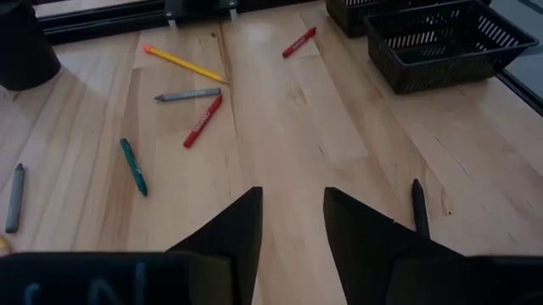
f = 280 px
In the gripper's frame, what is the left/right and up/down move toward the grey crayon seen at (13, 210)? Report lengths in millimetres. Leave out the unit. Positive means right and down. [-269, 89]
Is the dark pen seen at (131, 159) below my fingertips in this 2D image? no
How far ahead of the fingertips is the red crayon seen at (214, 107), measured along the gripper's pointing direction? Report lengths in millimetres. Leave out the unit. 243
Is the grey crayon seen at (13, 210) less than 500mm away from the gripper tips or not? yes
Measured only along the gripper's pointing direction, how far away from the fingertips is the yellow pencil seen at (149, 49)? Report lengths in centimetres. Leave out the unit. 37.0
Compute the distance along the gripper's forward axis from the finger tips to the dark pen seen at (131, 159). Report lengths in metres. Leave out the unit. 0.181
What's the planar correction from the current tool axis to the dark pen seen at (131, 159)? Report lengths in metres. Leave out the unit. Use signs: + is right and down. [-0.166, 0.051]
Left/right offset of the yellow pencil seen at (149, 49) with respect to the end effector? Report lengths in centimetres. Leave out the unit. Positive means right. -20.9
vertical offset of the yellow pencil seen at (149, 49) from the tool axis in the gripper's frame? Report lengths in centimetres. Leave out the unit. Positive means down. -6.5
